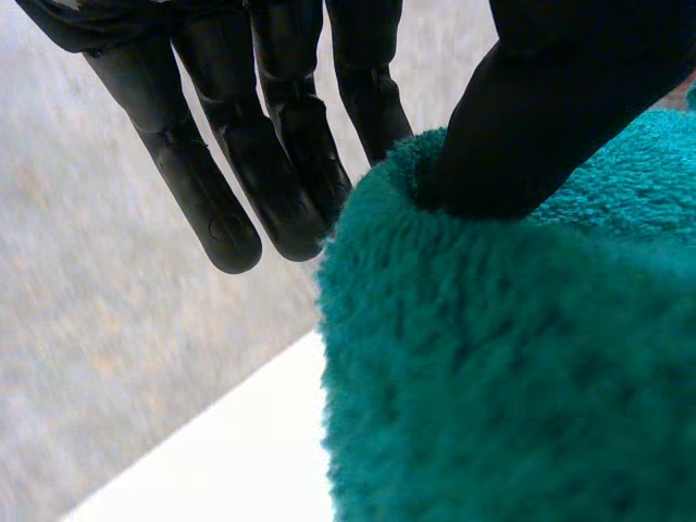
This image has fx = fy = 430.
| pixel column 116, row 317 range from camera (cm) | 60.6 |
| pixel column 41, row 262 range from camera (cm) | 56.3 |
| pixel column 414, row 102 range from camera (cm) | 80.6 |
| pixel column 141, row 460 range from camera (cm) | 62.5 |
| pixel column 82, row 139 range from camera (cm) | 57.4 |
| pixel column 101, row 340 range from camera (cm) | 59.9 |
| pixel column 401, row 90 distance from lens (cm) | 79.2 |
